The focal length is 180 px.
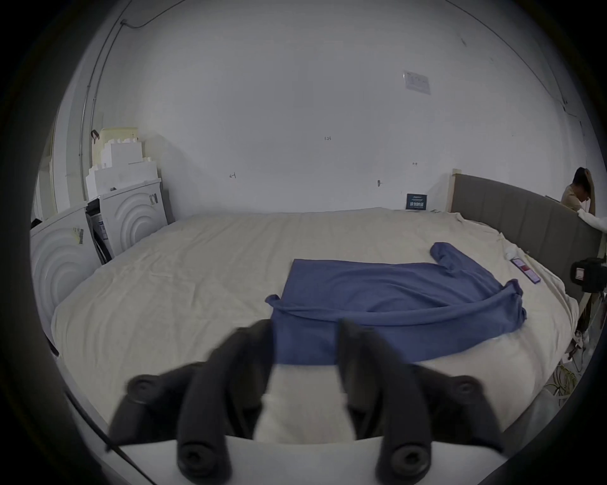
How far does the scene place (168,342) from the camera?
9.77 inches

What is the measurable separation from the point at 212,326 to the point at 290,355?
16.8 centimetres

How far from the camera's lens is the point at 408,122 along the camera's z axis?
35.02 inches

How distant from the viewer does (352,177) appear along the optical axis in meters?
1.083

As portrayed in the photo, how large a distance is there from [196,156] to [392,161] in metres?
1.376

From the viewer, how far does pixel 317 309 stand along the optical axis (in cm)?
34.3

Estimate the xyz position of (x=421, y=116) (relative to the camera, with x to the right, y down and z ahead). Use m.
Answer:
(0.815, -0.874, 0.855)

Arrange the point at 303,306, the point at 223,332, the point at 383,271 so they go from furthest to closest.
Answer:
the point at 383,271, the point at 303,306, the point at 223,332

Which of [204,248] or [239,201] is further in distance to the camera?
[239,201]

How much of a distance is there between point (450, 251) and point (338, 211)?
690mm

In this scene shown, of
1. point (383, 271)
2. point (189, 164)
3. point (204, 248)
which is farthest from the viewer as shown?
point (189, 164)

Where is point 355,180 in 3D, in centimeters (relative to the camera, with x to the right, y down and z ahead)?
(33.6, -40.9, 108.7)

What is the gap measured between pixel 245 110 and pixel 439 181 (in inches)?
57.39

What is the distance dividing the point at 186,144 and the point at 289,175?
84.4 cm

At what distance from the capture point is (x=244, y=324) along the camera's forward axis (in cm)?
31.4

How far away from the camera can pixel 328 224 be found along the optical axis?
32.90 inches

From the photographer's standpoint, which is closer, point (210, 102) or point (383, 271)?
point (383, 271)

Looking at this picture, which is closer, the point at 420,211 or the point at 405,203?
the point at 420,211

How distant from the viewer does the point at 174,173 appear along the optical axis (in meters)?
1.109

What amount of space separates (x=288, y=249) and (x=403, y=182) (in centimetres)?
97.4

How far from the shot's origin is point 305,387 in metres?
0.205

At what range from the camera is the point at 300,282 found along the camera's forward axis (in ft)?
1.398

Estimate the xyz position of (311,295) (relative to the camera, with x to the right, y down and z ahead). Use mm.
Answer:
(17, 115, 385)
